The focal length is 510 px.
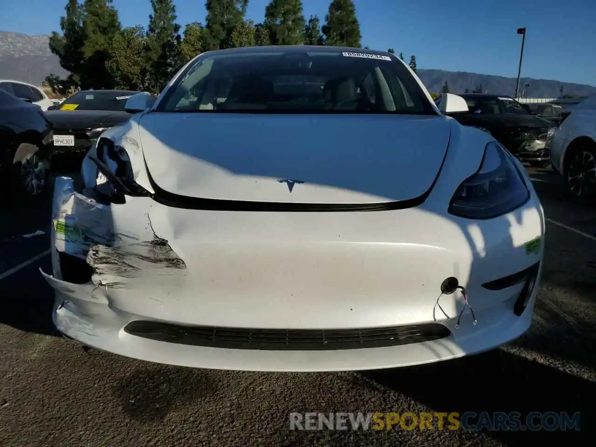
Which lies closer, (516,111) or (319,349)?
(319,349)

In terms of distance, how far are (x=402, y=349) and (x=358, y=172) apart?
63 centimetres

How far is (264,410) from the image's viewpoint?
1932 millimetres

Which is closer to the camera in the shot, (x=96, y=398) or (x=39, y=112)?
(x=96, y=398)

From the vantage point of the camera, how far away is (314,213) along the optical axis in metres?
1.68

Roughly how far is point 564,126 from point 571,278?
3461 mm

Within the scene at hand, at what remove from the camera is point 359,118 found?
2.32 meters

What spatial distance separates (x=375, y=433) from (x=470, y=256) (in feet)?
2.33

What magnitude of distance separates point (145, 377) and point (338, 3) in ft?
182

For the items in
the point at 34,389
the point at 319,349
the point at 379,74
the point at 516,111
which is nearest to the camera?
the point at 319,349

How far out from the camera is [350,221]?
1654 mm

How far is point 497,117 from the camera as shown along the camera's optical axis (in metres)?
9.38

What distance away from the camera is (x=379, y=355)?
5.56ft

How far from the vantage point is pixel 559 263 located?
142 inches

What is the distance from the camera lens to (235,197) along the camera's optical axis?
5.68ft

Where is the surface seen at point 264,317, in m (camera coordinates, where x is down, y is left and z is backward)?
(0.30, 0.11, -1.64)

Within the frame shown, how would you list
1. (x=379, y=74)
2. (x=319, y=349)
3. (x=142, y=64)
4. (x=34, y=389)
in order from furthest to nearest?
(x=142, y=64) → (x=379, y=74) → (x=34, y=389) → (x=319, y=349)

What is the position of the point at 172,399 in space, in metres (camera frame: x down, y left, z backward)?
(0.68, 0.48, -1.99)

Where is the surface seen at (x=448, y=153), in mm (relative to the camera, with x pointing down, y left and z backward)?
(-272, -584, -1987)

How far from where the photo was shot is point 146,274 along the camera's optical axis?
166 centimetres

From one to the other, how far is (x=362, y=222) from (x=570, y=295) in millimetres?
1982

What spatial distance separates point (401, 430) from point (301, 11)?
53121 mm

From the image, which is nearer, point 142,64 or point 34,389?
point 34,389
